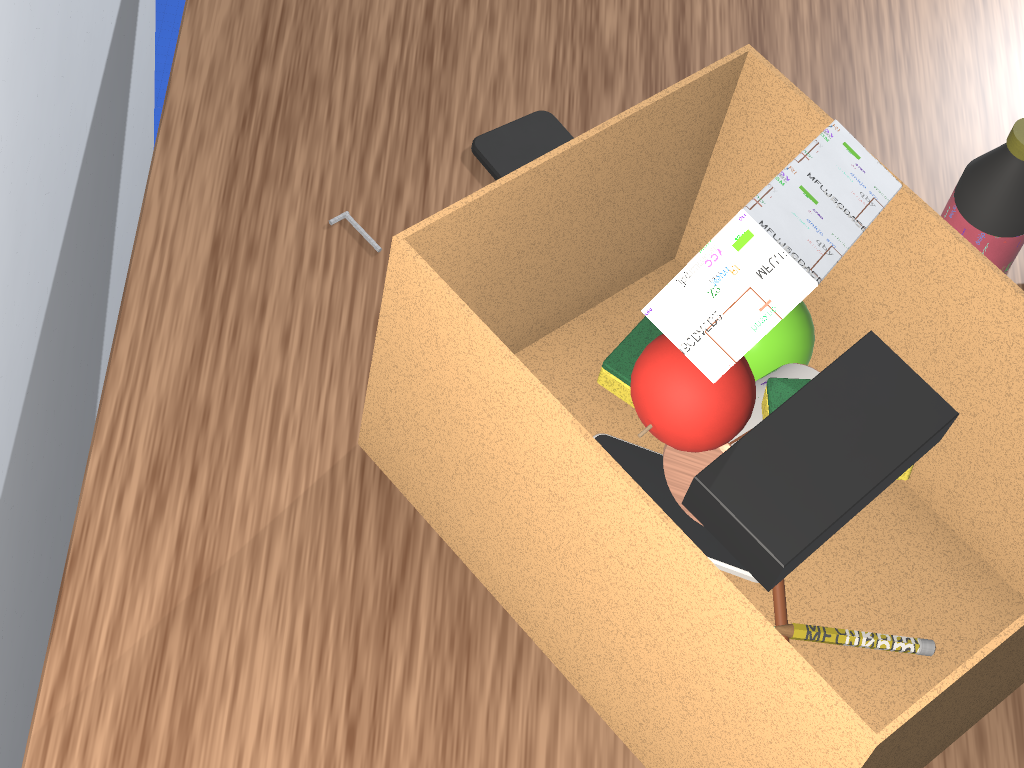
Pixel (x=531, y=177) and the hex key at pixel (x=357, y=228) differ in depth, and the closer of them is pixel (x=531, y=177).
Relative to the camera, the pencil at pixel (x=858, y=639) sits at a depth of 1.27 metres.
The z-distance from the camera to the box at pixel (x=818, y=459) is 1.12 metres.
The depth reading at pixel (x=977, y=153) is 1.57 metres.
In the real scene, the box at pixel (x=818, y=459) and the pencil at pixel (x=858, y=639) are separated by 0.20 metres, point to point.
